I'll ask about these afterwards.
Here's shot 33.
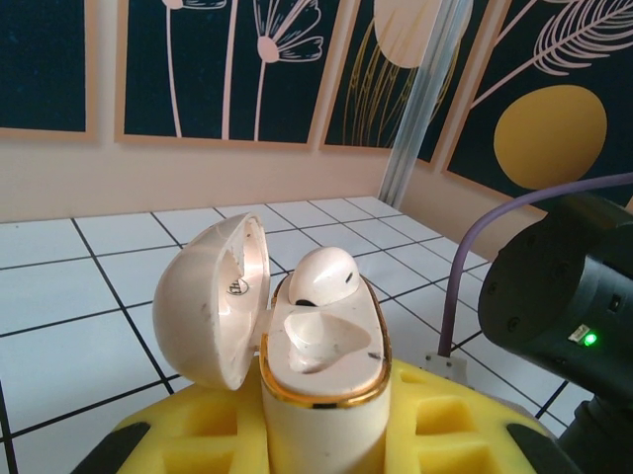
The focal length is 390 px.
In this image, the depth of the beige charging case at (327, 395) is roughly 56 mm.
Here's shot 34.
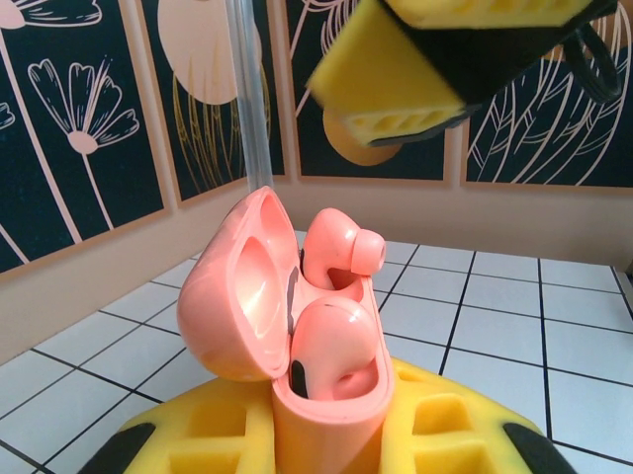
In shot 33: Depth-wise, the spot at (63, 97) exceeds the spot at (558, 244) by 283 mm.
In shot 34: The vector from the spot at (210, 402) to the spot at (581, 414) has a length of 411 mm.
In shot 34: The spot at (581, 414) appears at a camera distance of 355 mm.
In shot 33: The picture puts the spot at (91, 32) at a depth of 422 mm.
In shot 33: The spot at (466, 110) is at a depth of 772 mm.
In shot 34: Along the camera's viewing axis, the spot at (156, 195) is 677 mm out.
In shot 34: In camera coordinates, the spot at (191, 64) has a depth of 716 mm.
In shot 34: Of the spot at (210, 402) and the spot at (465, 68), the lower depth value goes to the spot at (210, 402).
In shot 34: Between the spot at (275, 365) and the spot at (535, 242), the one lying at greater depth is the spot at (535, 242).
